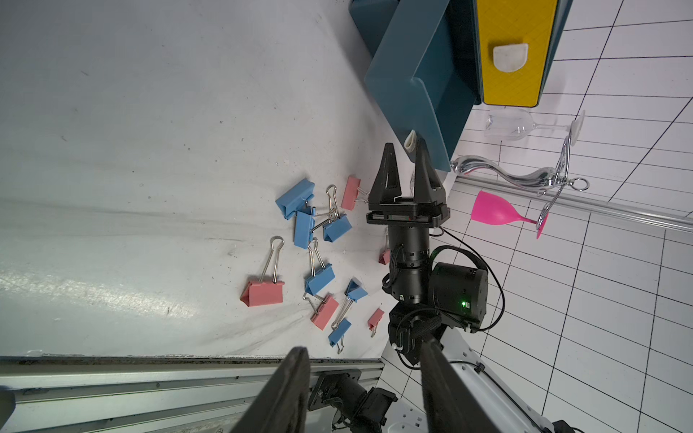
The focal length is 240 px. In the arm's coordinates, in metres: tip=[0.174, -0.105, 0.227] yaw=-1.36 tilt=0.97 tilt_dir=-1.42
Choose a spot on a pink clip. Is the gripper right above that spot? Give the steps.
Pink clip: pixel (326, 310)
Spot straight below the gripper: (147, 208)
Error right in the picture ~ 0.169 m
Error up in the picture ~ -0.259 m
Picture right, in the arm's axes = (cos(yaw), sin(yaw)) = (cos(-1.36), sin(-1.36)) = (0.209, -0.978)
Picture up, in the arm's axes = (-sin(yaw), cos(yaw)) = (0.978, 0.209)
Move = error right * picture right + error up * picture up = 0.169 * (0.209, -0.978) + (-0.259) * (0.978, 0.209) = (-0.218, -0.219) m
New position = tip + move = (0.174, -0.105) + (-0.218, -0.219) = (-0.044, -0.324) m
Length of the move = sqrt((-0.218)**2 + (-0.219)**2) = 0.309 m
Lined up (within 0.02 m)? 0.309 >= 0.02, so no
